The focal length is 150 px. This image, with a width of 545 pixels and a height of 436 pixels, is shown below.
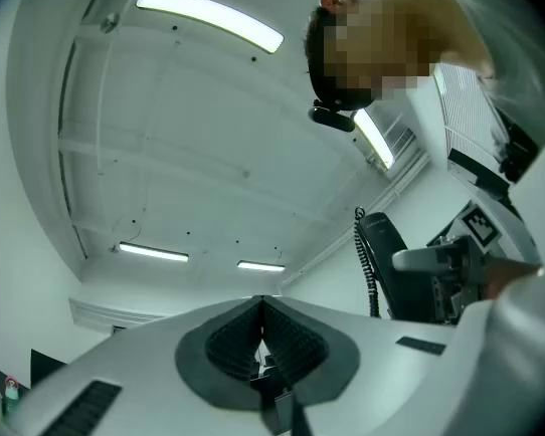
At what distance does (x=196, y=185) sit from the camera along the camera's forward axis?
2204 mm

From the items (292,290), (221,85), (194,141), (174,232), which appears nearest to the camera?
(221,85)

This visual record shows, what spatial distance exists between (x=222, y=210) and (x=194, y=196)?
0.572 meters

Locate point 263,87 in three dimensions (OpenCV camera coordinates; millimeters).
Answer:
(-77, -1626, 1557)

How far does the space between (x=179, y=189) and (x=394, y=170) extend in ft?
13.411

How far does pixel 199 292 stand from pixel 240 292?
111.2 cm

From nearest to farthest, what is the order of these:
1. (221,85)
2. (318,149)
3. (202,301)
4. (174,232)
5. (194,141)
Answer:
(221,85)
(194,141)
(318,149)
(174,232)
(202,301)

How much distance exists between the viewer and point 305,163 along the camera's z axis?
2.468 metres

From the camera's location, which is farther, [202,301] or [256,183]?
[202,301]

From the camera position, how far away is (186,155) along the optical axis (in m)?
1.856

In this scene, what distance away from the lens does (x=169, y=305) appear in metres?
2.656

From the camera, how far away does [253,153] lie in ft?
6.988

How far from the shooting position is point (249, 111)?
5.623ft

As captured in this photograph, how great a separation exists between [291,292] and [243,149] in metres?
4.145

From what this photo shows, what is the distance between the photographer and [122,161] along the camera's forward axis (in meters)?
1.432

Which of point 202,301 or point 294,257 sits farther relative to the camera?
point 294,257

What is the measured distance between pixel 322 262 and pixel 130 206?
4.434m

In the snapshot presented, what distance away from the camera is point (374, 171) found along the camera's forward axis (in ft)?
9.714

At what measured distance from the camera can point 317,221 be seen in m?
3.599

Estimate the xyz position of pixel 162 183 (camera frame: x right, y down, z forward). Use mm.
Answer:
(-1699, -552, 1985)

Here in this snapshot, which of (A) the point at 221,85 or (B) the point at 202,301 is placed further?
(B) the point at 202,301

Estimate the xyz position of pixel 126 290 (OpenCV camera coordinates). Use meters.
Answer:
(-3.167, 1.609, 2.260)

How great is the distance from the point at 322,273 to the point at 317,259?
0.450 metres
